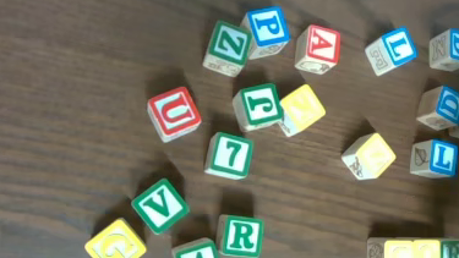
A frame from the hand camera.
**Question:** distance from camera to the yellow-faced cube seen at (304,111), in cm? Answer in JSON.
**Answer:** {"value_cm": 33.0}

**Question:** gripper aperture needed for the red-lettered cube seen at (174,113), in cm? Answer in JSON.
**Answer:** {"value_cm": 3.3}

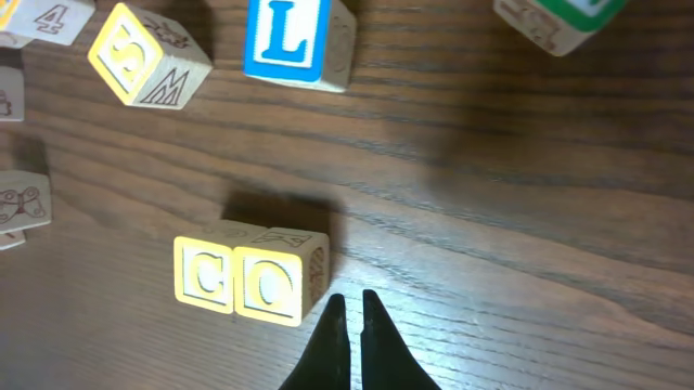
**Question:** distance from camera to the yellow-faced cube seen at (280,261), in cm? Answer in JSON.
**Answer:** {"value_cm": 13.3}

